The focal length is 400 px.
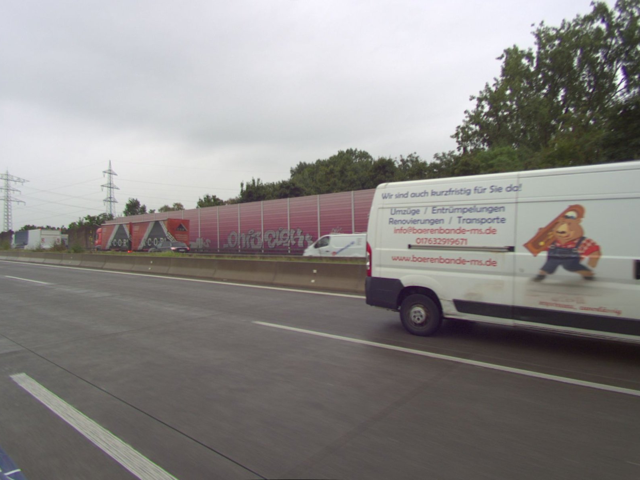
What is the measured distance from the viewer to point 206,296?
1120 cm

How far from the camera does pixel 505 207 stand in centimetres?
571

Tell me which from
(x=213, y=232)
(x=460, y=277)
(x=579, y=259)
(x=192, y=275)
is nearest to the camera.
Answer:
(x=579, y=259)

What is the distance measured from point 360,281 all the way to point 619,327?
3523 mm

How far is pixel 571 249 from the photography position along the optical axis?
5232 mm

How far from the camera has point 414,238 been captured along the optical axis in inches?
254

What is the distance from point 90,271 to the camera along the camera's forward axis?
72.9 feet

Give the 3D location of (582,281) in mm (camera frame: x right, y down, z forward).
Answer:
(3222, 493, 5126)

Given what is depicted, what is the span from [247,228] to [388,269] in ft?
131

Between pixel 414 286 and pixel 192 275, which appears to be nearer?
pixel 414 286

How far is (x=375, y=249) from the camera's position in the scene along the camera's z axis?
6.85 meters

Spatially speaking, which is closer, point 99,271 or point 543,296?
point 543,296

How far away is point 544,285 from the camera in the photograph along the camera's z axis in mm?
5323

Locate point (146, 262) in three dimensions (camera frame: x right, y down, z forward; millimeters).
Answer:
(-8884, 1101, 19863)

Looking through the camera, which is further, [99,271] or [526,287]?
[99,271]

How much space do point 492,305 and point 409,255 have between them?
139 cm

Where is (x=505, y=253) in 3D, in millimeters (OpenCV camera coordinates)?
(2459, 176, 5487)

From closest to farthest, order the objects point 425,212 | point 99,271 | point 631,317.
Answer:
point 631,317
point 425,212
point 99,271

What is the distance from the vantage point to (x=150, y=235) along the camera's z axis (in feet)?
137

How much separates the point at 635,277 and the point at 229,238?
1763 inches

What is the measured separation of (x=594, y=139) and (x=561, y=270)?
3125cm

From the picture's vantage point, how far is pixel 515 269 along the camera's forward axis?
5.54m

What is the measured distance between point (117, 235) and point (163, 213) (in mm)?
18574
